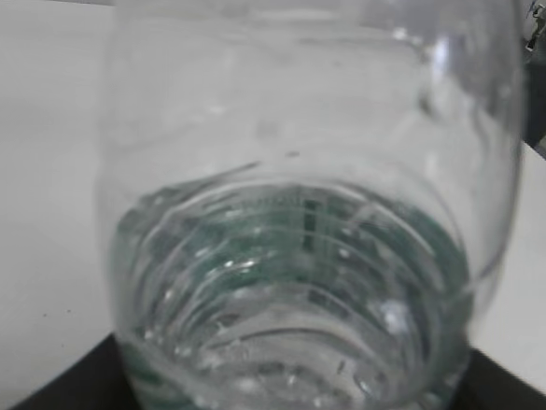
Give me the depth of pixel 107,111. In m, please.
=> I'd say 0.322 m.
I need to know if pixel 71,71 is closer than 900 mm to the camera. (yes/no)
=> Yes.
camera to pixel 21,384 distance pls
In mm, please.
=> The depth is 153 mm.
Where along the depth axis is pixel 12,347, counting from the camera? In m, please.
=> Somewhere near 0.163 m.
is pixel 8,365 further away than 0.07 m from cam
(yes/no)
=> Yes.
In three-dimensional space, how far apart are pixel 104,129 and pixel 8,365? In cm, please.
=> About 18.2 cm apart.
